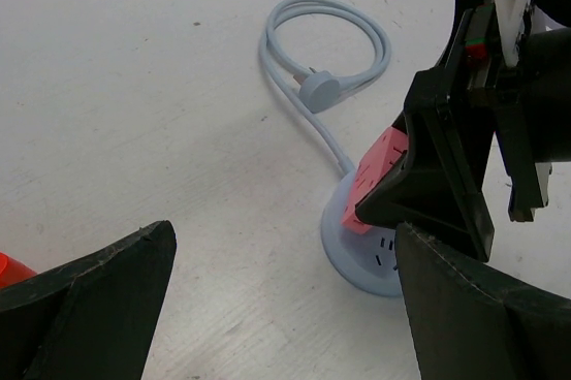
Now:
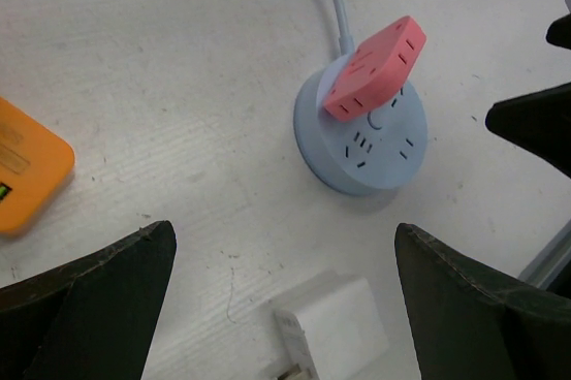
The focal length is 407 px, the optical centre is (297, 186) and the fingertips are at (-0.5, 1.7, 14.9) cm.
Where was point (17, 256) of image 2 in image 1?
out of view
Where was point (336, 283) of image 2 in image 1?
out of view
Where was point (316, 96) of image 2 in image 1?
[332, 220]
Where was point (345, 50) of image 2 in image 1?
[346, 169]
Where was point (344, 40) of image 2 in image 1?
[342, 163]
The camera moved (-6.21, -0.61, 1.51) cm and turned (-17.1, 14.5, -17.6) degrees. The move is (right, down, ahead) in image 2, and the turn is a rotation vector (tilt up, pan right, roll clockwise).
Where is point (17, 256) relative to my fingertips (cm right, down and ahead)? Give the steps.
In image 1: out of view, so can't triangulate
Depth ≈ 19.6 cm
Right of the camera ≈ -13.7 cm
Down from the camera ≈ 3.4 cm
Offset = (right, down, depth) - fingertips = (-13.7, 3.4, 19.6) - (-0.5, 1.7, 14.9) = (-13.2, 1.7, 4.7) cm
Between the fingers? no
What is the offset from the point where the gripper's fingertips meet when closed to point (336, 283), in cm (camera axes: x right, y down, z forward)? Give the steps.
In image 1: out of view, so can't triangulate
Depth ≈ 26.5 cm
Right of the camera = (x - centre x) * depth / focal length = (336 - 297) * 26.5 / 407 = 2.5 cm
Down from the camera = (y - centre y) * depth / focal length = (283 - 186) * 26.5 / 407 = 6.3 cm
Offset = (right, down, depth) - fingertips = (2.5, 6.3, 26.5) - (-0.5, 1.7, 14.9) = (3.0, 4.6, 11.6) cm
Between the fingers? no
